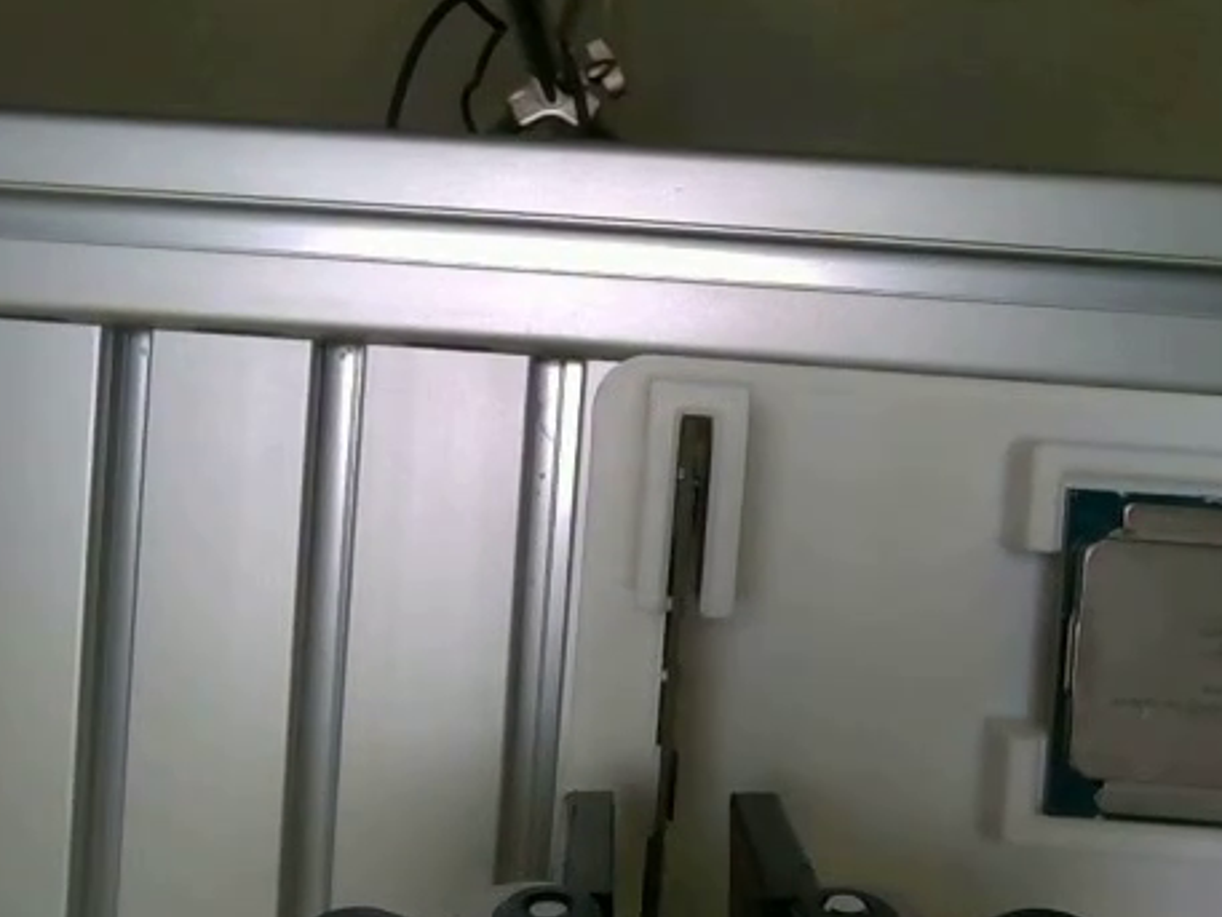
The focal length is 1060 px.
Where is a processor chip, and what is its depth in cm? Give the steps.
Position in the image: (1207, 608)
Opposite edges: (1192, 819), (1216, 504)
Size in pixels = sqrt((1216 - 1192)^2 + (819 - 504)^2) = 316 px
Actual size: about 5.0 cm
Depth = focal length * actual size / size in pixels = 1060 * 5.0 / 316 = 16.8 cm
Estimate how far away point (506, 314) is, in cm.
18.8
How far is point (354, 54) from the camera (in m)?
1.05
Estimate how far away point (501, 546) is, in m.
0.19
